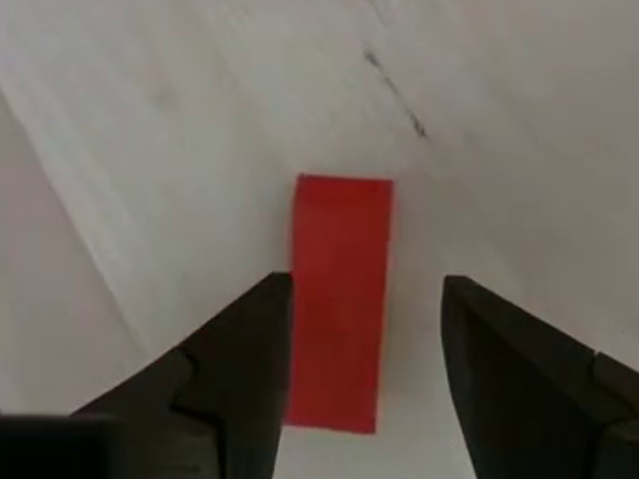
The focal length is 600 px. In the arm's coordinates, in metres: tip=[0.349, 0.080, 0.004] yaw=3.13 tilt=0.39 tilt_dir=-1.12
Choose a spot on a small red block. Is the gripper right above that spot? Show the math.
Small red block: pixel (339, 297)
Where the gripper would land: (367, 294)
Error right in the picture ≈ -0.005 m
Error up in the picture ≈ -0.001 m
Picture right, in the arm's axes = (cos(yaw), sin(yaw)) = (cos(3.13), sin(3.13)) = (-1.000, 0.012)
Picture up, in the arm's axes = (-sin(yaw), cos(yaw)) = (-0.012, -1.000)
Move = error right × picture right + error up × picture up = -0.005 × (-1.000, 0.012) + (-0.001) × (-0.012, -1.000) = (0.005, 0.001) m
Target = tip + move = (0.349, 0.080) + (0.005, 0.001) = (0.354, 0.081) m
Distance to move = √(0.005² + 0.001²) = 0.005 m
Lined up (within 0.02 m)? 0.005 < 0.02, so yes
